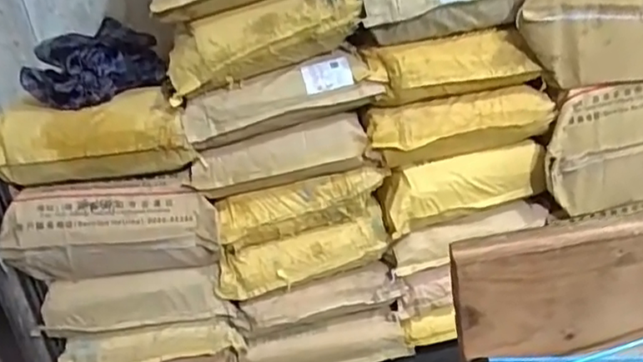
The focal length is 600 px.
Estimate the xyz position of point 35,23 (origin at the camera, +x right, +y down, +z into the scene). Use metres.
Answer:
(-0.738, -0.406, 1.571)

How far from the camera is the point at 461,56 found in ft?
4.24

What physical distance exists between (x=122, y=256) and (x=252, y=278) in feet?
0.96

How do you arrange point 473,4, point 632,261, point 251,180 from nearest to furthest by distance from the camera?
point 632,261 < point 473,4 < point 251,180

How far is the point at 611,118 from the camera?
1.34m

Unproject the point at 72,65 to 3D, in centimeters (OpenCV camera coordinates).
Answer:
(-51.3, -23.8, 125.4)

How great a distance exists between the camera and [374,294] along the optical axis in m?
1.44

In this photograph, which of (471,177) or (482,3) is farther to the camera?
(471,177)

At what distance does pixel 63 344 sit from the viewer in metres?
1.40

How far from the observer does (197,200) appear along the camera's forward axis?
1.34 meters

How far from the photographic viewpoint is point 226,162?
4.462 ft

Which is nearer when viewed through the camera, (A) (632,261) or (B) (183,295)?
(A) (632,261)

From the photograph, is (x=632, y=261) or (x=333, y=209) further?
(x=333, y=209)

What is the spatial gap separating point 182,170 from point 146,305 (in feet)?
1.07

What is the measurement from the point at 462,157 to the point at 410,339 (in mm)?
449

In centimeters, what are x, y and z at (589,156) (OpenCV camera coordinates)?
(60.3, -5.5, 134.7)

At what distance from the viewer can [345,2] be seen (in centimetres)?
124.8

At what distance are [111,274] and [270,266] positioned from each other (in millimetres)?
354

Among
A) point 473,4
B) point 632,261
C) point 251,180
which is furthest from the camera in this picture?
point 251,180

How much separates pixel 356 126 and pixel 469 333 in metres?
0.97

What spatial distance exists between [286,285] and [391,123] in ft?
1.47

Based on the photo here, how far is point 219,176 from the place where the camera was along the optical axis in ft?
4.42

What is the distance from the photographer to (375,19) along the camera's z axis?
1.23 m
